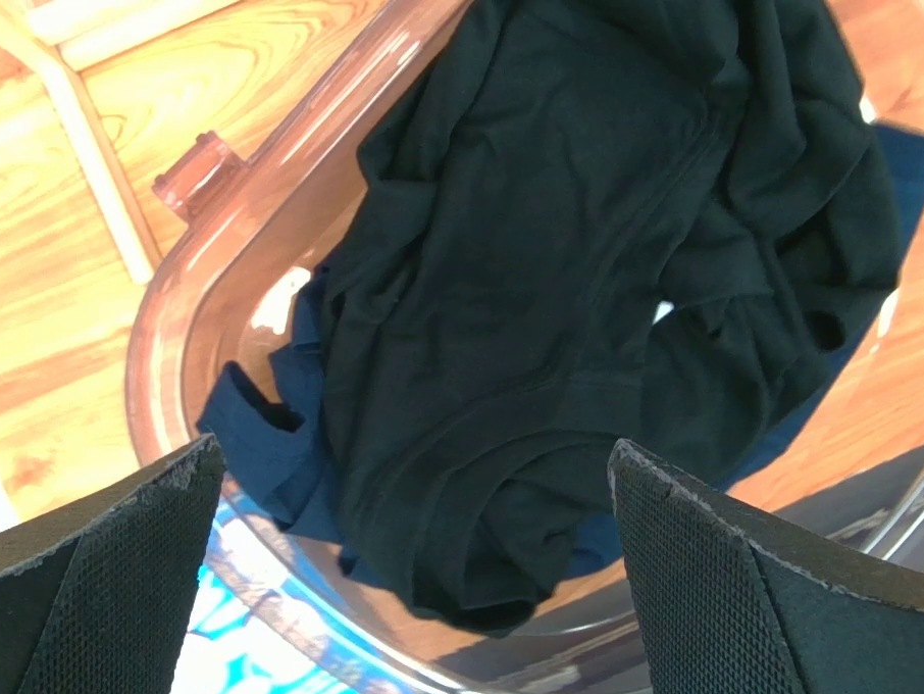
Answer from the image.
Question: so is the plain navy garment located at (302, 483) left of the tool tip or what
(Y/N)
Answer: Y.

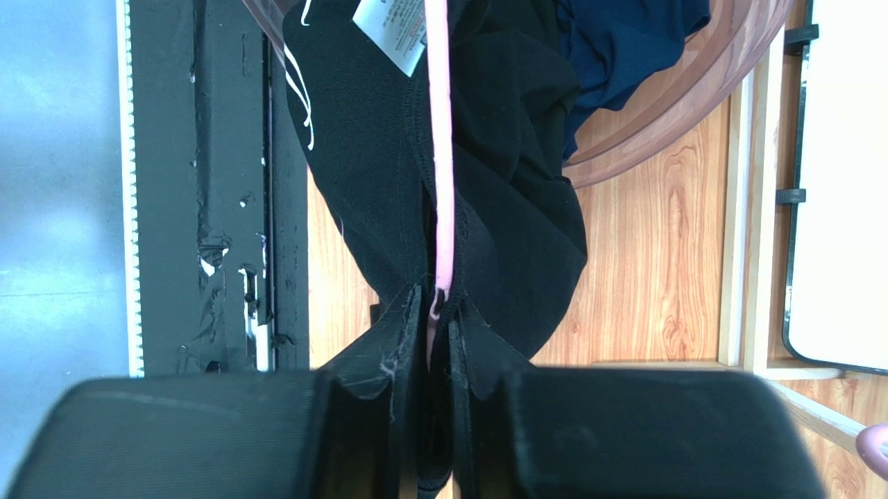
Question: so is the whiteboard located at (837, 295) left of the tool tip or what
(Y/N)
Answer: N.

